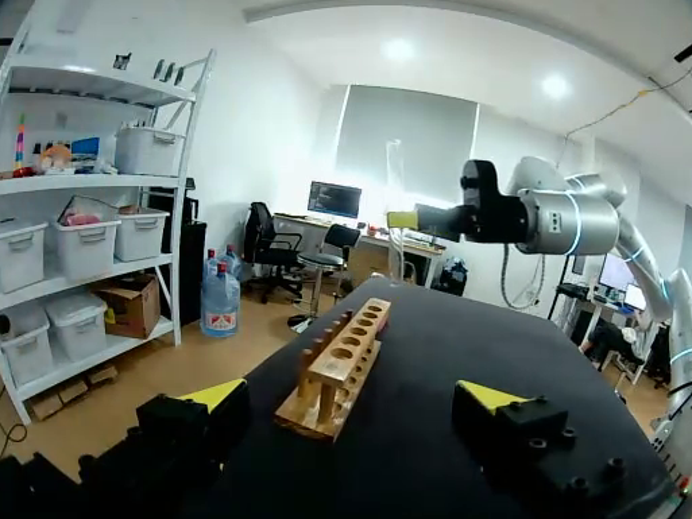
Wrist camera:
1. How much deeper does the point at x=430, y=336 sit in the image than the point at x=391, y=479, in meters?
0.36 metres
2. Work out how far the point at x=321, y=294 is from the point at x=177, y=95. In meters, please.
2.26 metres
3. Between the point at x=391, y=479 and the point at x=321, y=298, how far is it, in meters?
2.61 metres
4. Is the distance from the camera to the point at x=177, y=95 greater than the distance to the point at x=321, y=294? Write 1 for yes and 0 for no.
0
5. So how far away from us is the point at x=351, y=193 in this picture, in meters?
2.96 metres
